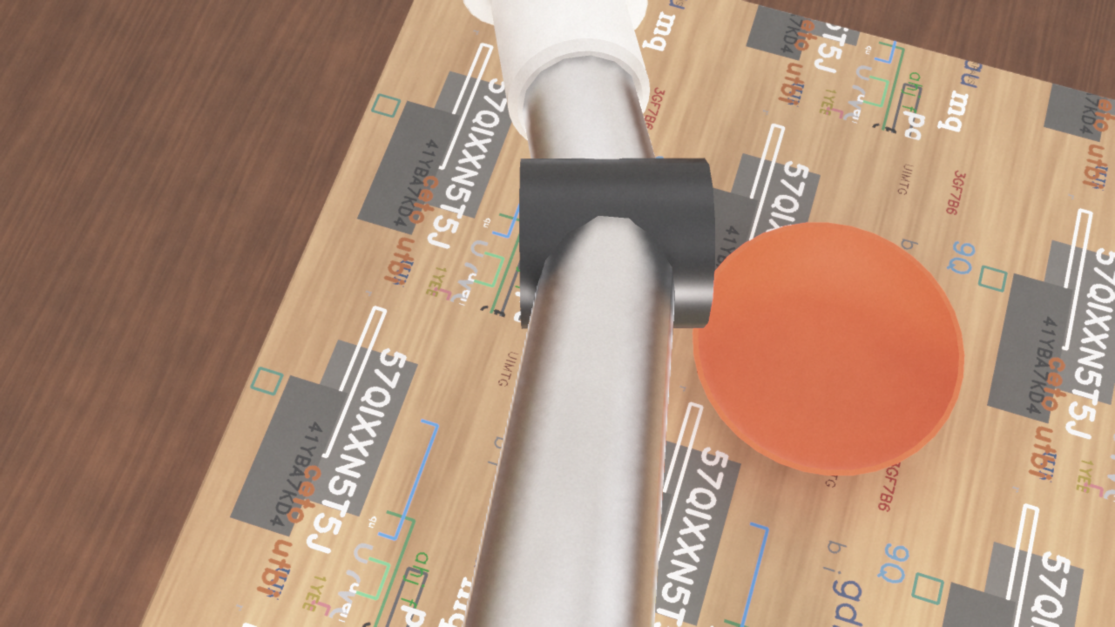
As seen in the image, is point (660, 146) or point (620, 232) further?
point (660, 146)

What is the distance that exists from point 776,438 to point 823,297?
0.313 ft

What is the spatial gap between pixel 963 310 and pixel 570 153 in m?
0.429

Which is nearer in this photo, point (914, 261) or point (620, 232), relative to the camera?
point (620, 232)

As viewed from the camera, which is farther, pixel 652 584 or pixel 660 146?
pixel 660 146

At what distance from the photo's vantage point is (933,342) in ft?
2.369

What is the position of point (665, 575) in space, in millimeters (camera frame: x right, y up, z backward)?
(58, -142, -695)

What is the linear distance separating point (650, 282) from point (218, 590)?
0.427 m

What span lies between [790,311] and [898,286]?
63 millimetres

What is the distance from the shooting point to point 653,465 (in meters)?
0.301

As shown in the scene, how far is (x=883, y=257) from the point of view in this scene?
73.4 centimetres

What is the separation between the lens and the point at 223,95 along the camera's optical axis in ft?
5.213

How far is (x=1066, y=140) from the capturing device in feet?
2.623

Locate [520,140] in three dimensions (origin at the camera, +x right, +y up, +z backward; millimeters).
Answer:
(-23, 108, -797)

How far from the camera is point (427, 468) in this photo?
71.7cm

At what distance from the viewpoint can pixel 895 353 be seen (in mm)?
736

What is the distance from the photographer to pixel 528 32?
0.440m

